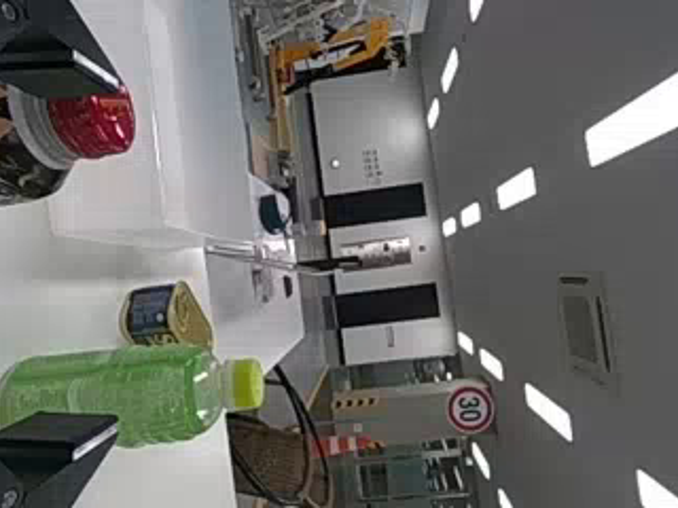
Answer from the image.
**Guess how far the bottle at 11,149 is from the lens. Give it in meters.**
Looks like 0.169 meters.

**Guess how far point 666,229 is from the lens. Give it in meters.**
Looks like 2.549 meters.

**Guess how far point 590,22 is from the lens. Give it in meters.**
Looks like 3.135 meters.

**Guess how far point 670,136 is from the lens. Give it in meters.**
Looks like 2.458 meters.

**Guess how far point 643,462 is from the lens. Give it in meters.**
Looks like 2.915 meters.

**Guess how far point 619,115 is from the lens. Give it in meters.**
Looks like 2.841 meters.

